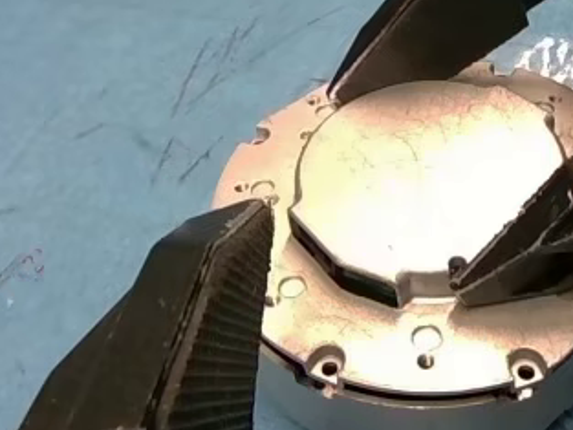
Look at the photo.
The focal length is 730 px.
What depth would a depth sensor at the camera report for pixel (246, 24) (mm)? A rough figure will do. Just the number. 273
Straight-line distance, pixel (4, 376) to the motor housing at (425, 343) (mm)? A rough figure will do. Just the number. 106
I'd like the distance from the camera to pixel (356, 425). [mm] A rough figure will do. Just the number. 130
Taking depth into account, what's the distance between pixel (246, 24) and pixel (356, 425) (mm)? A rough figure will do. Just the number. 182
